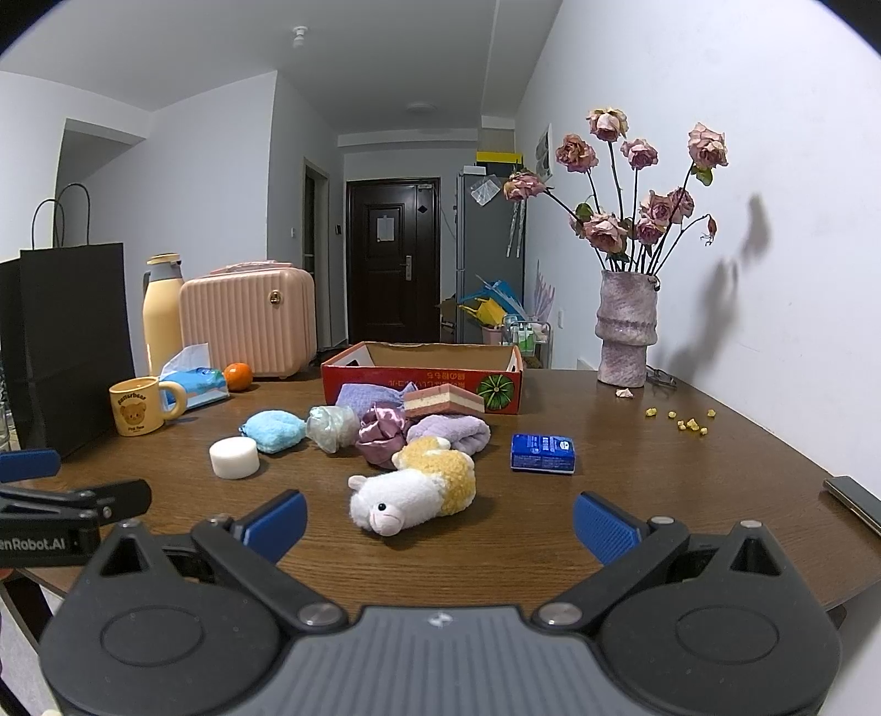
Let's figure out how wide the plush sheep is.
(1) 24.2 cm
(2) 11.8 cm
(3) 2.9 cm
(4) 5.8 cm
(2)

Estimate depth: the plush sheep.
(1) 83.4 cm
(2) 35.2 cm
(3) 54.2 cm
(2)

